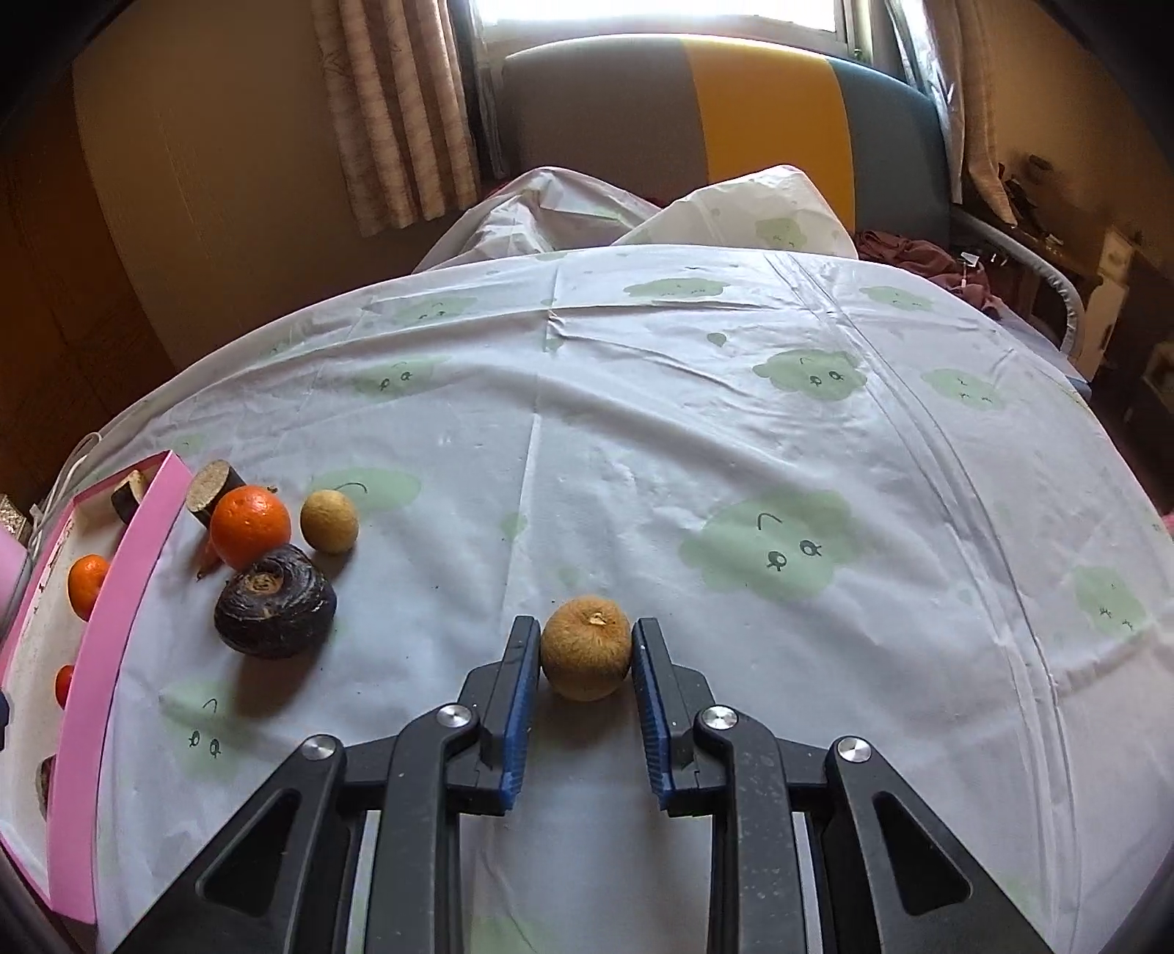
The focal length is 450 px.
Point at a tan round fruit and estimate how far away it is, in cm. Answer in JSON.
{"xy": [585, 657], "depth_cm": 10.7}
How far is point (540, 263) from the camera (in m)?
0.34
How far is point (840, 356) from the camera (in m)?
0.21
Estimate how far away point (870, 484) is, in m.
0.15
